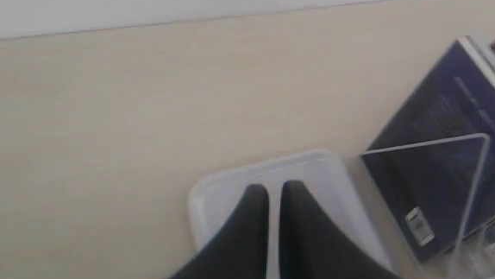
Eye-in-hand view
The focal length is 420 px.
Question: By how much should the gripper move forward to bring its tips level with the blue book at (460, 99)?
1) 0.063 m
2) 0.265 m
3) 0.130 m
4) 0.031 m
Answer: 2

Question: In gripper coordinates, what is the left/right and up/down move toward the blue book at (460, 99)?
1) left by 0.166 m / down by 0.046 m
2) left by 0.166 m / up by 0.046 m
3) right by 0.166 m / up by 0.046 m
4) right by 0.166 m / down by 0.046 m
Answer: 4

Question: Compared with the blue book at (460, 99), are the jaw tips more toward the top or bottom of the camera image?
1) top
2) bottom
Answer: 2

